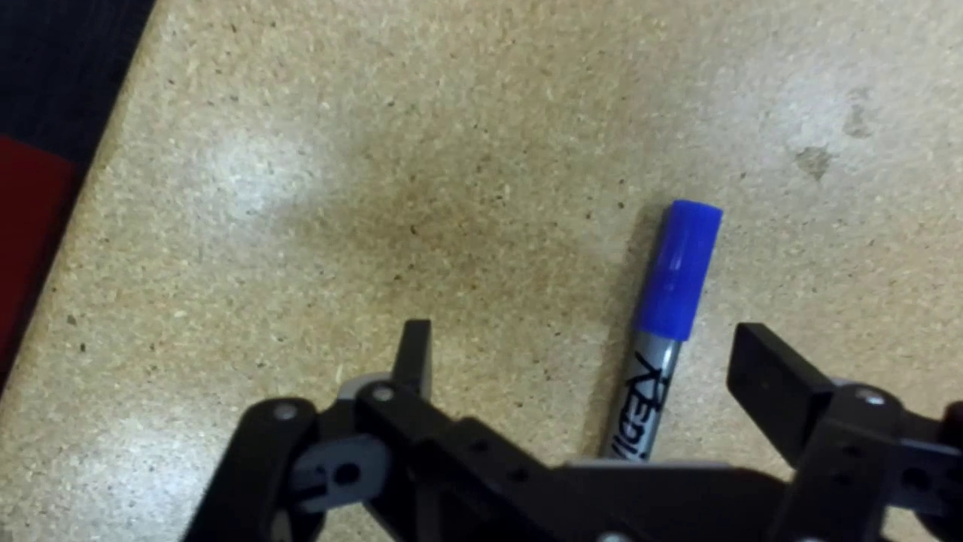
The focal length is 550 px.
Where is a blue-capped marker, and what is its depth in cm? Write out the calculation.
Pixel: (673, 284)
Opposite edges: (634, 324), (686, 339)
Apparent size = sqrt((686 - 634)^2 + (339 - 324)^2) = 54 px
Real size: about 1.7 cm
Distance = focal length * real size / apparent size = 550 * 1.7 / 54 = 17.3 cm
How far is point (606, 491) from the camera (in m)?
0.088
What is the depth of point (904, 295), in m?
0.218
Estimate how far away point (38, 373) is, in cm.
16.7
